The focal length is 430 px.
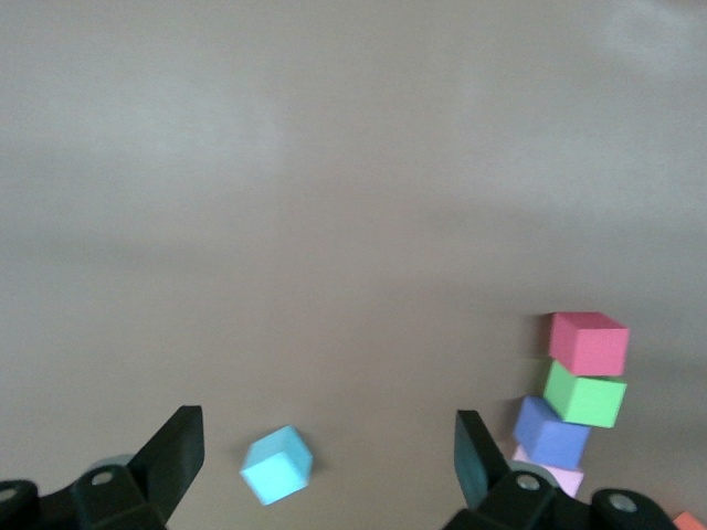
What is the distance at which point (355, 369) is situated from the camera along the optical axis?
569mm

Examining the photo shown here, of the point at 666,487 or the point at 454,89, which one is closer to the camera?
the point at 454,89

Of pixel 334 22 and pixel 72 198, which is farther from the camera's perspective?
pixel 72 198

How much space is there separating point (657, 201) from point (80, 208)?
707 millimetres

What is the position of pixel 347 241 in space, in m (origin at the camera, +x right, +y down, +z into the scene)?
(-0.012, -0.035, 0.529)

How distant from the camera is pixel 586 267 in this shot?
21.13 inches

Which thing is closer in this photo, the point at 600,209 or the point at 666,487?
the point at 600,209

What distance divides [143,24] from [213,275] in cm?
29.4

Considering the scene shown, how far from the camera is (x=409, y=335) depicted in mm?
558

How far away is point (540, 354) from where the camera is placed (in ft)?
1.851

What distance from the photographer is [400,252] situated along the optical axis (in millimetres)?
533

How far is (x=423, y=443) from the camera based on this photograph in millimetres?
595

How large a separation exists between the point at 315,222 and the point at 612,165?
36.3 cm

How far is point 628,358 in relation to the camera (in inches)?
22.24

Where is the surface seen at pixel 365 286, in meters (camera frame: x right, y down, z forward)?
(0.010, 0.021, 0.543)

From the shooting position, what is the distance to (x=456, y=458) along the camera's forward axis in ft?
0.480

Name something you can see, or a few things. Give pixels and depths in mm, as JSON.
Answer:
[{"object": "red block", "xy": [588, 343], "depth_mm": 495}]

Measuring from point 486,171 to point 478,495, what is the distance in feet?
1.462
